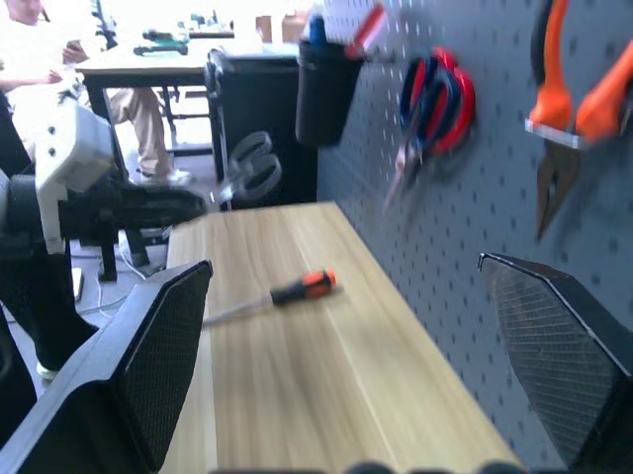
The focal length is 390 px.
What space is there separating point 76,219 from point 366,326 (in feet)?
0.999

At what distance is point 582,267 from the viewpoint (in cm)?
23.3

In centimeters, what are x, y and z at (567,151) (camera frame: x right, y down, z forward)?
(13.8, -4.6, 20.8)

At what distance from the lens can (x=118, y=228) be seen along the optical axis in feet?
0.960

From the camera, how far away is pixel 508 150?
0.276m

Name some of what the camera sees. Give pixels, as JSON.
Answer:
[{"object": "seated person", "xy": [30, 40]}]

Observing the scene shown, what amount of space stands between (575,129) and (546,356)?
0.178 m

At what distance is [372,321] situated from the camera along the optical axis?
447mm

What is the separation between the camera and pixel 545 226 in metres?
0.235

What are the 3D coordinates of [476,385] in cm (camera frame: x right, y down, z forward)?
(15.1, 13.7, 35.4)

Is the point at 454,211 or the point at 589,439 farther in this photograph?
the point at 454,211

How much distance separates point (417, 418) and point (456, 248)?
156mm

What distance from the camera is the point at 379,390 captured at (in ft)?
1.206

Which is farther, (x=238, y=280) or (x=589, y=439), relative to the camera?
(x=238, y=280)

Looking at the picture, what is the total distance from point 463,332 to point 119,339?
13.84 inches

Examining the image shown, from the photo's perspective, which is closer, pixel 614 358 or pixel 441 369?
pixel 614 358

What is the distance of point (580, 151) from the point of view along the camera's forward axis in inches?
8.00

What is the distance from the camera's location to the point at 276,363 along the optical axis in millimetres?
394
